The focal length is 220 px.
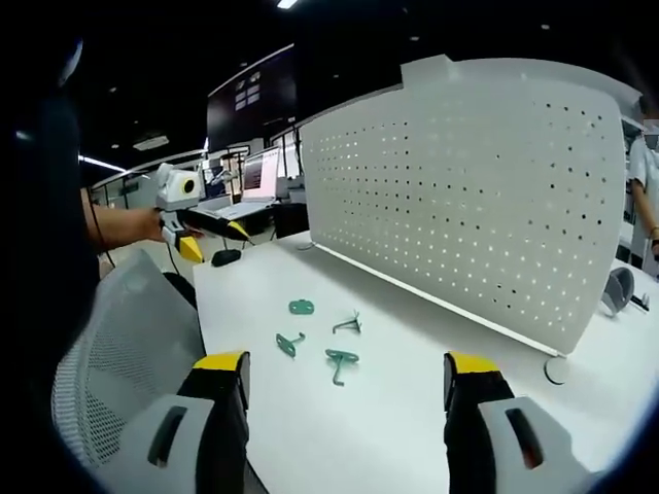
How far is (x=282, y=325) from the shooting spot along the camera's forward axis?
1.106 ft

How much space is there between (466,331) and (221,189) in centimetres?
513.3

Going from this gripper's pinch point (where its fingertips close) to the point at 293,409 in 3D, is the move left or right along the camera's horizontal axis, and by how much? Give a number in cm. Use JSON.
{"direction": "left", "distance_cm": 6.6}

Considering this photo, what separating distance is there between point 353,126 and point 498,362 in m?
0.491

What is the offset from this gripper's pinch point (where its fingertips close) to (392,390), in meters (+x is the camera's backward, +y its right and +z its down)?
(-0.085, 0.047, 0.106)

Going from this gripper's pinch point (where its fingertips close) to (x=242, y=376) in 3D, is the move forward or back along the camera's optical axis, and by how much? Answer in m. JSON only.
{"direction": "back", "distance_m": 0.044}

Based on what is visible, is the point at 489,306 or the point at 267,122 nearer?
the point at 489,306

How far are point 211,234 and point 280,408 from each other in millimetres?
303

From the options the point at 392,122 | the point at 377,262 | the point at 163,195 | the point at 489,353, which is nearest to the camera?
the point at 489,353

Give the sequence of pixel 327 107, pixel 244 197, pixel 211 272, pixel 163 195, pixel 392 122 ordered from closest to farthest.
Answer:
pixel 163 195 < pixel 392 122 < pixel 211 272 < pixel 244 197 < pixel 327 107

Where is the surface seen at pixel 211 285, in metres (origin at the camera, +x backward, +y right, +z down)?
(-0.471, -0.329, 0.084)

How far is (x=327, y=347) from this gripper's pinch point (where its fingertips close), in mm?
182

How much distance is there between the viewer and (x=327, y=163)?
0.507 meters

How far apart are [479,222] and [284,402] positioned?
0.343m

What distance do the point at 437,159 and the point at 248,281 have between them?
470 millimetres

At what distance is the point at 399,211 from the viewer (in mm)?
380

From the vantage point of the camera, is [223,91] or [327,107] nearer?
[223,91]

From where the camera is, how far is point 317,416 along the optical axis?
0.186m

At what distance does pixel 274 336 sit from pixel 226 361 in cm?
24.7

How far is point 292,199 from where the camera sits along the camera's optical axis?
314.6 centimetres

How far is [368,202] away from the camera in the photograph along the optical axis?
1.434 ft

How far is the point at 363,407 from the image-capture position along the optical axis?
19.5cm

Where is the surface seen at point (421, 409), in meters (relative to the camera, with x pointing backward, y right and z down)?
(-0.181, 0.086, 0.172)

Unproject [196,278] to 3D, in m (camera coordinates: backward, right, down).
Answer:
(-0.510, -0.413, 0.074)

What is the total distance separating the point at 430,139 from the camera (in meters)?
0.281

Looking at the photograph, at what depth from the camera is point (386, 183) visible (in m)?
0.383

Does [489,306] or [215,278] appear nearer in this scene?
[489,306]
